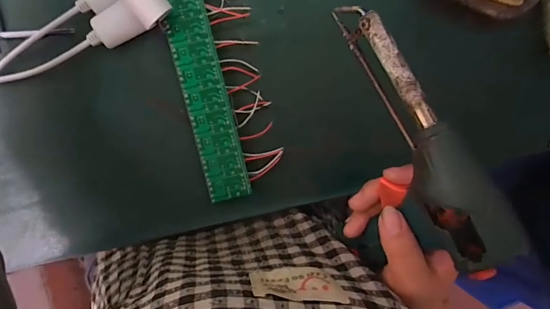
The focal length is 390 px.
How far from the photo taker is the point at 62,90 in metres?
0.358

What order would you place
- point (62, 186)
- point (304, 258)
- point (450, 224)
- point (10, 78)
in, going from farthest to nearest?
point (62, 186)
point (10, 78)
point (304, 258)
point (450, 224)

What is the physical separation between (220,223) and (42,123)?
0.642ft

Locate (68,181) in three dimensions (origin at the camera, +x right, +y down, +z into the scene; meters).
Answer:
(-0.204, 0.027, 0.367)

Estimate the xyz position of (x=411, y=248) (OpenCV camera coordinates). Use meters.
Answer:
(0.090, 0.063, 0.262)

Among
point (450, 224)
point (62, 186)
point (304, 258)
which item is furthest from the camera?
point (62, 186)

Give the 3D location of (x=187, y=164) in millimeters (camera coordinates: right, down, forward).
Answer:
(-89, 10, 386)

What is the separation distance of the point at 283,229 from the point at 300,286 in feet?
0.348

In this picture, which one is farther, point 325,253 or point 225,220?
point 225,220

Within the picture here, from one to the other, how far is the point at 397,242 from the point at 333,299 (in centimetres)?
6.1

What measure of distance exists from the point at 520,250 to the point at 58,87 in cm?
82.1

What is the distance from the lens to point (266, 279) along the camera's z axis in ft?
0.852

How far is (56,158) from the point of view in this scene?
1.190ft

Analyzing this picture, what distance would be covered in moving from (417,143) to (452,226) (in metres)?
0.055

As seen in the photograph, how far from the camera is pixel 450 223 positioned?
0.248 meters

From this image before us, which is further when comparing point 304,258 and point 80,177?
point 80,177

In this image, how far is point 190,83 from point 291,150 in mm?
125

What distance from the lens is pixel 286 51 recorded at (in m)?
0.401

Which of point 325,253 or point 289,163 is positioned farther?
point 289,163

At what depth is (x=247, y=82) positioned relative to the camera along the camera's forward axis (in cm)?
35.0

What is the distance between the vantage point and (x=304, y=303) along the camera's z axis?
0.233m

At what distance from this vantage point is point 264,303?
0.223m

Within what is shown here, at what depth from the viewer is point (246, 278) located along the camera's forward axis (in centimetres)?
25.3
